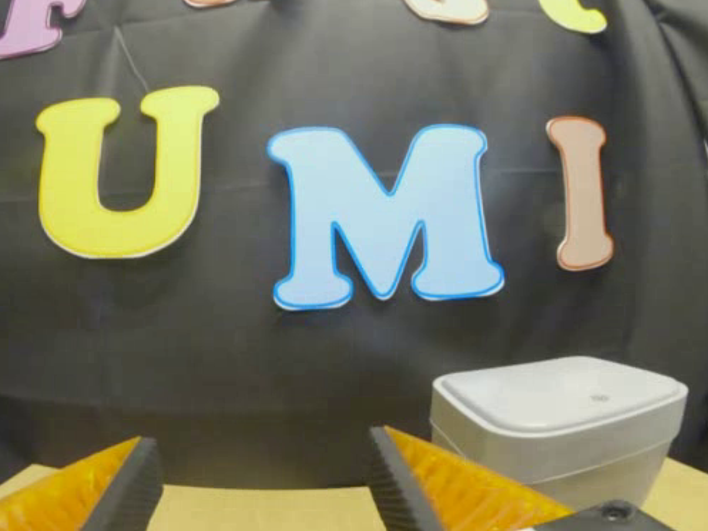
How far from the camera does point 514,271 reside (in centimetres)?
78.5

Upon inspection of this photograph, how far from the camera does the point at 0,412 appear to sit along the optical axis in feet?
2.05

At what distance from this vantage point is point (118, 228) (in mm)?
675

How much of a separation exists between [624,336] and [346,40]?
87.8cm

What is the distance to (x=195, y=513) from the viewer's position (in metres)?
0.60

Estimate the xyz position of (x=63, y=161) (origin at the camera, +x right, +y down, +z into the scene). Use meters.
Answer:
(-0.501, -0.207, 0.659)

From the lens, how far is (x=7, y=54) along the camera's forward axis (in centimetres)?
67.6

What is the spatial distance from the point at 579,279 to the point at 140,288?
0.80 m

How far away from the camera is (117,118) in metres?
0.69

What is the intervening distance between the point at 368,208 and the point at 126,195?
1.353 feet

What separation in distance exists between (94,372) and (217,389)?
216 mm

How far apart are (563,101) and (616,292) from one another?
457 millimetres

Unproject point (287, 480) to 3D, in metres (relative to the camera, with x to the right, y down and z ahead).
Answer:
(-0.100, 0.440, 0.732)

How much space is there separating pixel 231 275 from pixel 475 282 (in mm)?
410

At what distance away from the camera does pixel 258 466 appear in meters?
0.72

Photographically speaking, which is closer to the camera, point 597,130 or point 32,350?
point 32,350

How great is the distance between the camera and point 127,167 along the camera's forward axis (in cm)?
69.6

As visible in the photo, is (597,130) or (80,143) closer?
(80,143)

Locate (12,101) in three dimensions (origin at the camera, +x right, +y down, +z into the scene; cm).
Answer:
(-66.4, -37.4, 66.3)

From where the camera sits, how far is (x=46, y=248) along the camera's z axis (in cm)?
65.0
